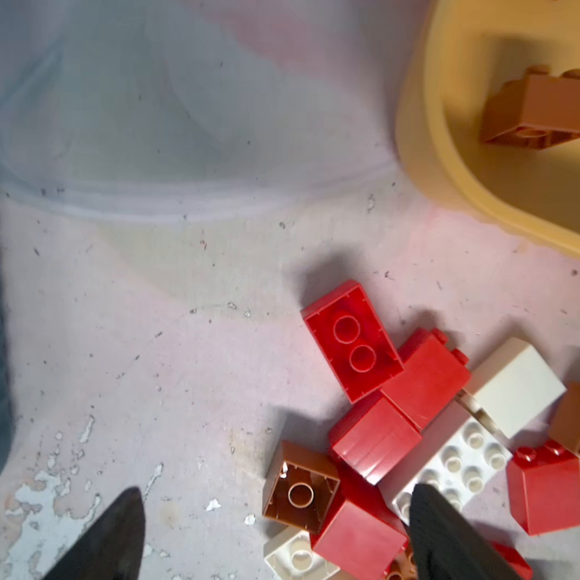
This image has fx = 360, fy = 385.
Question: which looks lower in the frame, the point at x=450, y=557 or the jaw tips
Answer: the point at x=450, y=557

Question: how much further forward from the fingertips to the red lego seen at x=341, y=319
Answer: 9.3 centimeters

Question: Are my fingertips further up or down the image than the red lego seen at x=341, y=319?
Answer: down

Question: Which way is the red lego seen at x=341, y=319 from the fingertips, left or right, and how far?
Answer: 3.2 centimeters right

